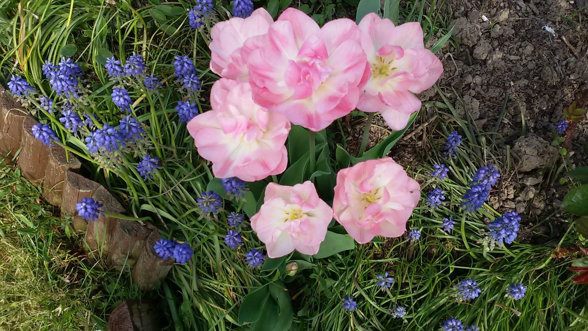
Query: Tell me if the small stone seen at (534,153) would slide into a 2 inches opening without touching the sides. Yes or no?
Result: No
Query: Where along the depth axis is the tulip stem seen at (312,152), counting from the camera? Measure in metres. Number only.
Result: 0.497
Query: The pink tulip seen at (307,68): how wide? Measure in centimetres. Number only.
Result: 10.5
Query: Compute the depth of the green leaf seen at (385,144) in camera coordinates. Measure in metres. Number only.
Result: 0.574
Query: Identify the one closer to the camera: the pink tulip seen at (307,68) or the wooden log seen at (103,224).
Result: pink tulip
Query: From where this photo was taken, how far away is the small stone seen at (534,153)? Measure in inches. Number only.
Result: 28.7
